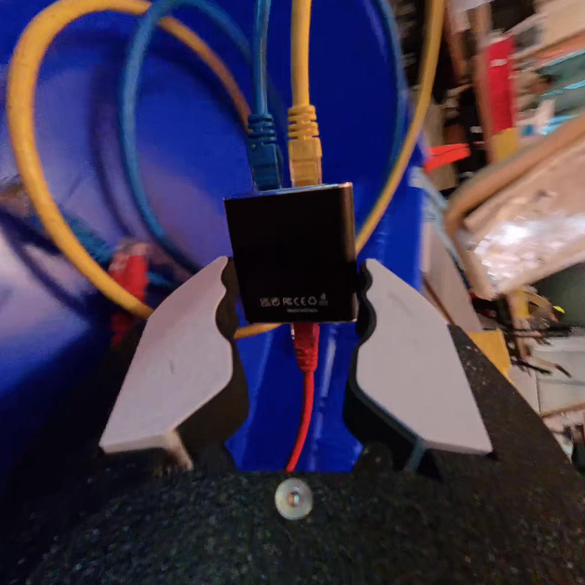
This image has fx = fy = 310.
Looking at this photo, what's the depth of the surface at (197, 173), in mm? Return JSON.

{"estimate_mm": 188}

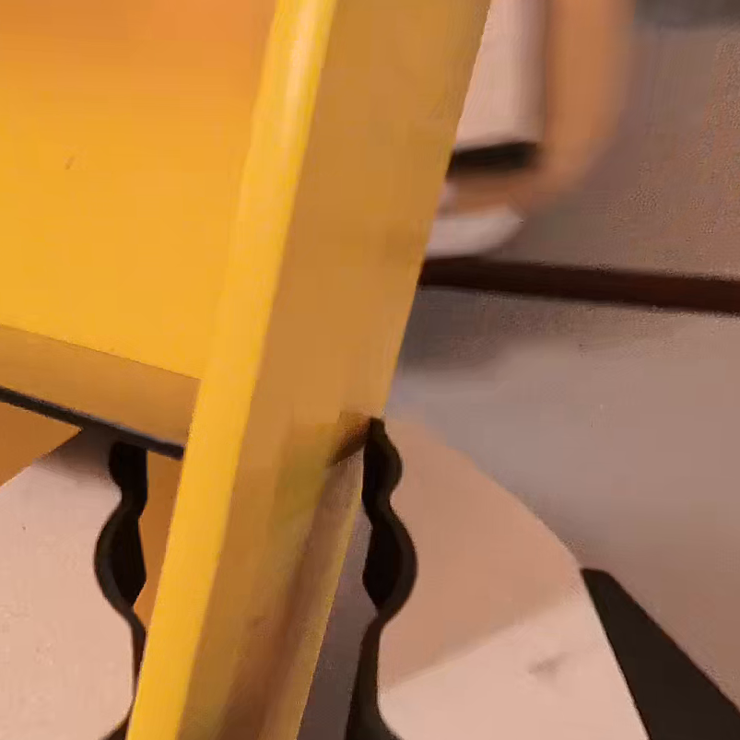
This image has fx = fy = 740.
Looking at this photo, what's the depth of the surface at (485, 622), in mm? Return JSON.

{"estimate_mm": 84}

